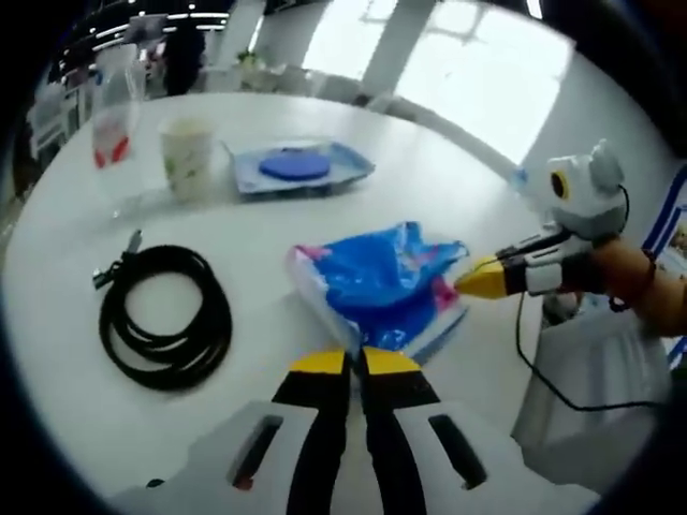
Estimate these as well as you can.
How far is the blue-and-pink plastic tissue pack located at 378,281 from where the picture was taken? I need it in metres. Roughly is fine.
Roughly 0.14 m.
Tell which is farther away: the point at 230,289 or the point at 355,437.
The point at 230,289.
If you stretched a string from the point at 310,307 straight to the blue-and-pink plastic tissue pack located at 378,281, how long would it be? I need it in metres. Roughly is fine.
Roughly 0.06 m.
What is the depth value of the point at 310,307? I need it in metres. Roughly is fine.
Roughly 0.17 m.
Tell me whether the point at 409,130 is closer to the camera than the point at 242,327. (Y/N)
N.
